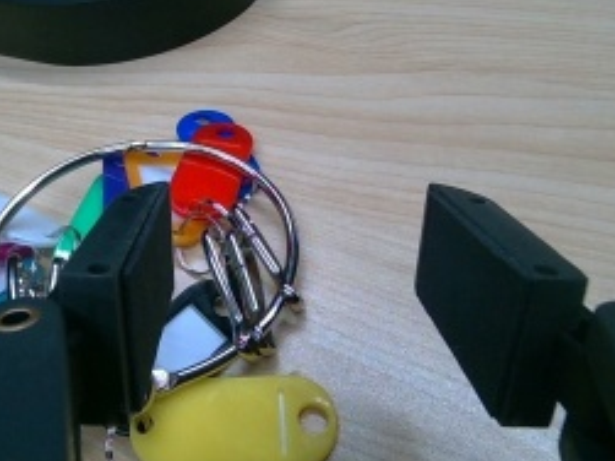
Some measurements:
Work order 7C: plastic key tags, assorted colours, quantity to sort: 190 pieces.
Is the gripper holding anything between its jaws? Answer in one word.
Nothing

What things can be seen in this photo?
A large metal ring with colourful plastic key tags and metal clips, a dark curved object, and black gripper jaws over a pale wood-grain surface.

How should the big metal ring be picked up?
Grip the rim and lift slowly.

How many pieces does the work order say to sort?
The work order says to sort 190 pieces.

What is the direct line distance between the point at (510, 224) and the yellow tag at (246, 425)?
2.9 inches

